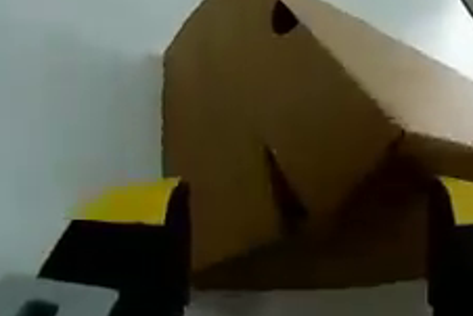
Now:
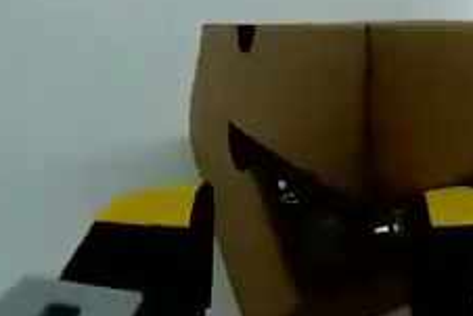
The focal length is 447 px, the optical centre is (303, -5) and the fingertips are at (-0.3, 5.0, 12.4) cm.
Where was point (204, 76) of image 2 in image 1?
[209, 11]
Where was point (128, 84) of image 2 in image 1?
out of view
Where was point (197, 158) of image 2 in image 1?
[167, 82]
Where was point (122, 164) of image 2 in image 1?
[94, 70]
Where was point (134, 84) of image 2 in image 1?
out of view
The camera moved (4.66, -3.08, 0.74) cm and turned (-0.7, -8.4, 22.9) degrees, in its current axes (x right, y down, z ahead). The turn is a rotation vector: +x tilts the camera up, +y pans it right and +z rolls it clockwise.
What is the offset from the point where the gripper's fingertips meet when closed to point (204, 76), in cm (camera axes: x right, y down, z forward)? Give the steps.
Same point in image 1: (209, 11)
Lens distortion: small
With the camera's turn undone = (209, 11) rotated by (0.7, 8.4, -22.9) degrees = (286, 27)
Parallax in x = 286 - 204 = 82 px
Pixels from centre = 286 - 303 = -17 px
Depth = (focal length × move right - pixels from centre × move ahead) / parallax = (447 × 4.66 - (-17) × 0.74) / 82 = (2083.02 - (-12.58)) / 82 = 2095.6 / 82 = 25.6 cm
Right of the camera ≈ -5.8 cm
Down from the camera ≈ 4.7 cm
Offset = (right, down, depth) - fingertips = (-5.8, 4.7, 25.6) - (-0.3, 5.0, 12.4) = (-5.5, -0.3, 13.2) cm
Between the fingers? no
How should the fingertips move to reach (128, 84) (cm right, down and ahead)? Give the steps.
Same point in image 1: out of view, so can't triangulate
Estimated depth ≈ 30.4 cm
Right of the camera ≈ -12.8 cm
Down from the camera ≈ 6.5 cm
Offset = (right, down, depth) - fingertips = (-12.8, 6.5, 30.4) - (-0.3, 5.0, 12.4) = (-12.5, 1.5, 18.0) cm
Between the fingers? no
